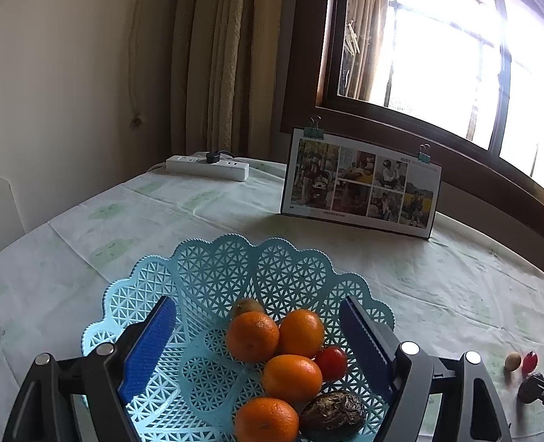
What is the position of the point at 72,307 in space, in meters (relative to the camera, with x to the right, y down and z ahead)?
(-0.201, 0.085, 0.174)

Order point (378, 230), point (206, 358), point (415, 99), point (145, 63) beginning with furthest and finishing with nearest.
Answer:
1. point (415, 99)
2. point (145, 63)
3. point (378, 230)
4. point (206, 358)

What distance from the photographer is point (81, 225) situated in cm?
29.4

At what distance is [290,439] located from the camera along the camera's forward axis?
98mm

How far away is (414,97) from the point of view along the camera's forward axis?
2.615ft

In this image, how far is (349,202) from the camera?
0.396 meters

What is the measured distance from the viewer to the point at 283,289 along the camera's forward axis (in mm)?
222

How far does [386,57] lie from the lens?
86.6 cm

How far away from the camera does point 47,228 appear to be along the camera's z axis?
0.269m

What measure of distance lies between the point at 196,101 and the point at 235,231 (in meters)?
0.631

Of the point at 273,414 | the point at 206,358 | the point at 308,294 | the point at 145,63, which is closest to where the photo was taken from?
the point at 273,414

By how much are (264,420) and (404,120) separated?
956mm

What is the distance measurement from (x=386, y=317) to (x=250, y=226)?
0.237 meters

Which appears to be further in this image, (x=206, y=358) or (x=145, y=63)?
(x=145, y=63)

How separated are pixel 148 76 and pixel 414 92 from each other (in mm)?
1026

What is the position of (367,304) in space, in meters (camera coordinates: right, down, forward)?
(0.080, 0.068, 0.182)

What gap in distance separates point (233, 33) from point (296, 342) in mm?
806

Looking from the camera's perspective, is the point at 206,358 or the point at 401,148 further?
the point at 401,148

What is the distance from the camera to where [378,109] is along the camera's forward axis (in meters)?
0.787

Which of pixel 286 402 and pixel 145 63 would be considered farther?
pixel 145 63

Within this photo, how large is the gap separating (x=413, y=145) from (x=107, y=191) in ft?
2.856

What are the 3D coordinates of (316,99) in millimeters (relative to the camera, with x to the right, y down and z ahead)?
(163, -430, 777)

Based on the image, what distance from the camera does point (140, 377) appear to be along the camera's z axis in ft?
0.208
